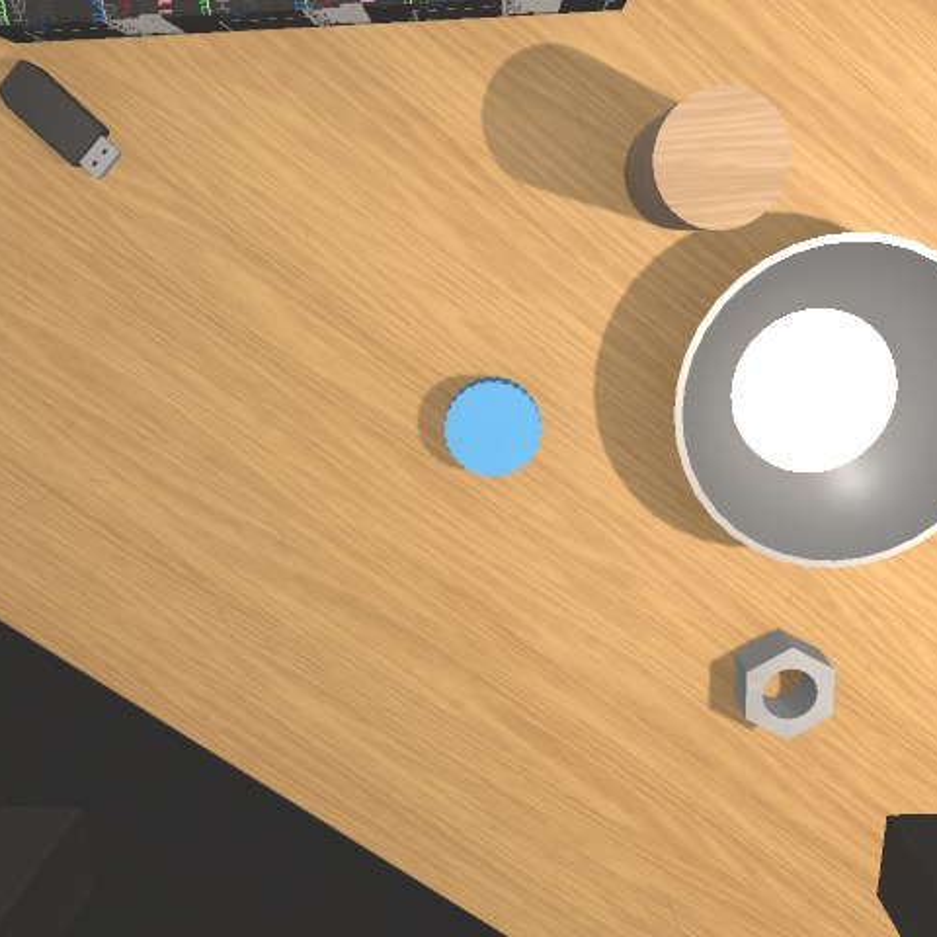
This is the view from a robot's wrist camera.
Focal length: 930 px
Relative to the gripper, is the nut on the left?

no

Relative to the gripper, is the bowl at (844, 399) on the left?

no

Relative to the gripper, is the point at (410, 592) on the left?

yes

